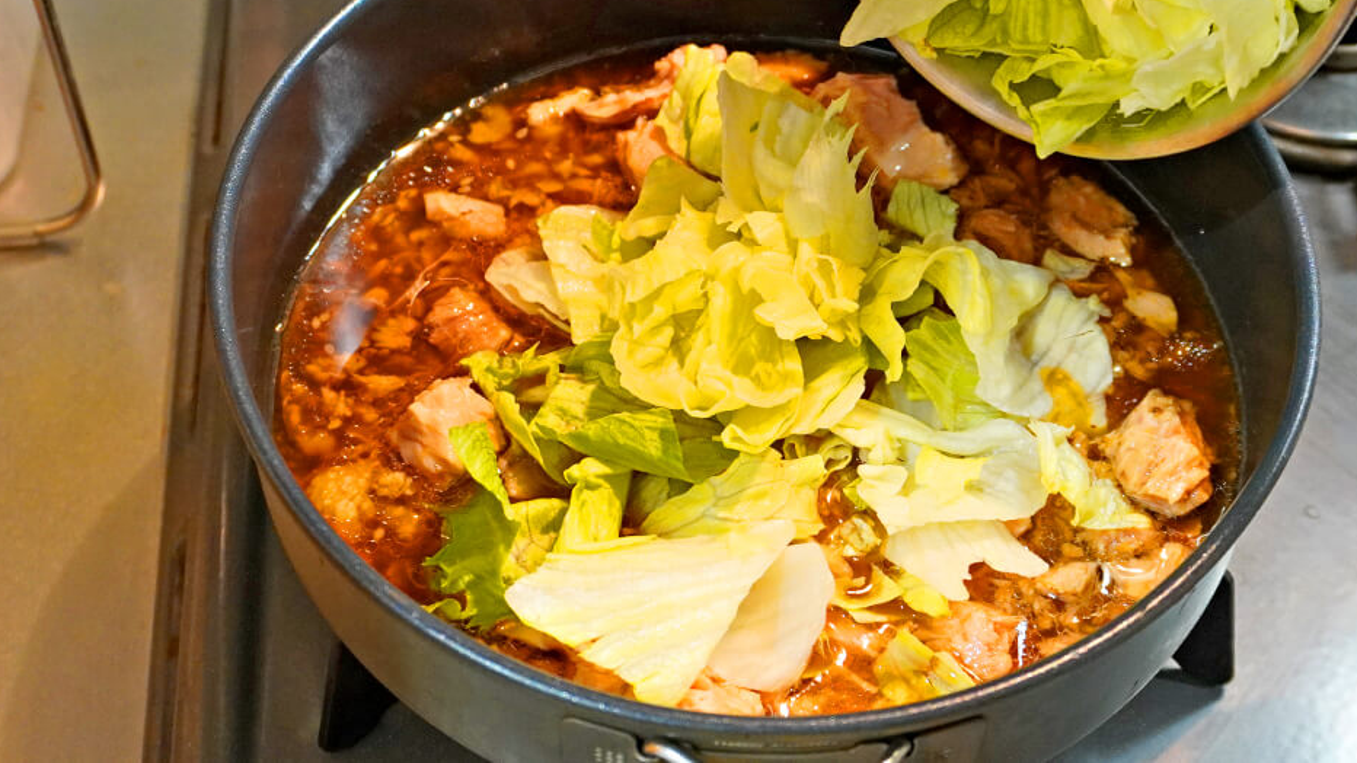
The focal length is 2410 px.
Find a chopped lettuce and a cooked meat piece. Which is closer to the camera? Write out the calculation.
Chopped lettuce: at (648, 603), depth ≈ 52.4 cm
Cooked meat piece: at (893, 130), depth ≈ 63.3 cm
Compare the depths: 52.4 < 63.3
Closer to the camera: chopped lettuce
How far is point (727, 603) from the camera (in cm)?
52.7
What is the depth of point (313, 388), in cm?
58.7
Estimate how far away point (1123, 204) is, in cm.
63.9
